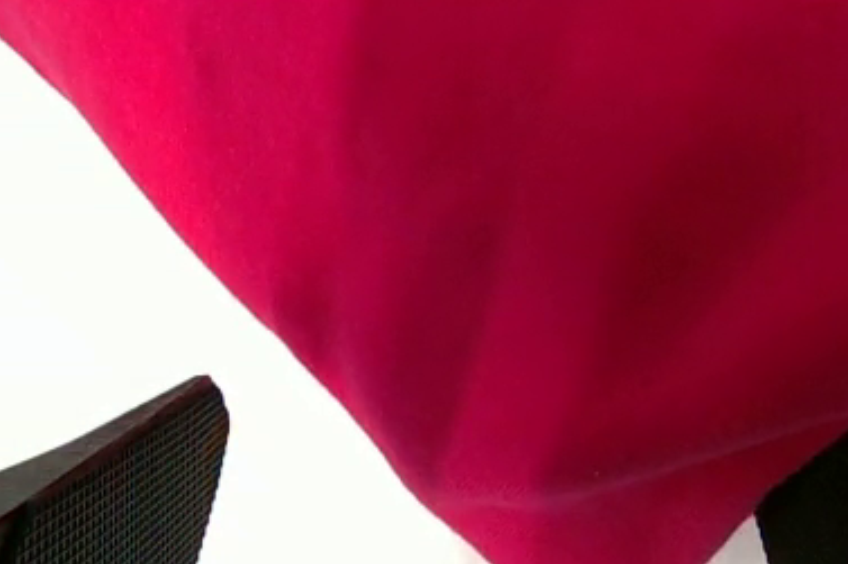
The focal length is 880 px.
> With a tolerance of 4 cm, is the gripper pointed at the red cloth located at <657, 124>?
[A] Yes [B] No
B
